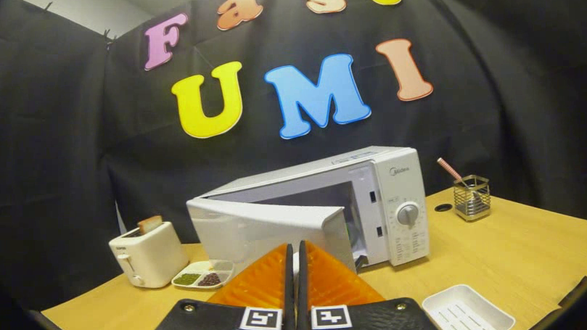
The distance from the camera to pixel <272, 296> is 0.088 m.
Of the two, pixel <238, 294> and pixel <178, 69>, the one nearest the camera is pixel <238, 294>.
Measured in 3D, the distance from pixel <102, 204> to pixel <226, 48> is 0.943 m.
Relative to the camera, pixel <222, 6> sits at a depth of 0.831 m.
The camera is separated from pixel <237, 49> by 0.825 m.
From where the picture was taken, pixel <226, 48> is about 0.833 m away.
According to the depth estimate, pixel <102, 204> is 0.790 m from the camera.
